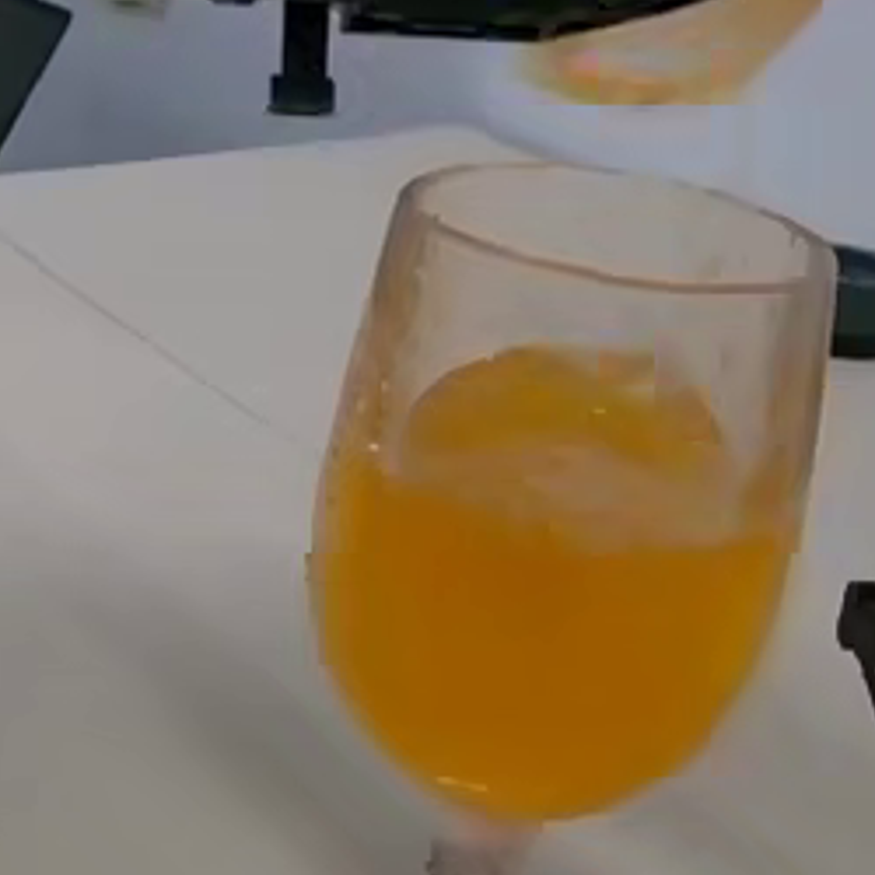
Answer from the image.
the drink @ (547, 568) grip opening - 6.4cm
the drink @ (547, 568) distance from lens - 17.9cm
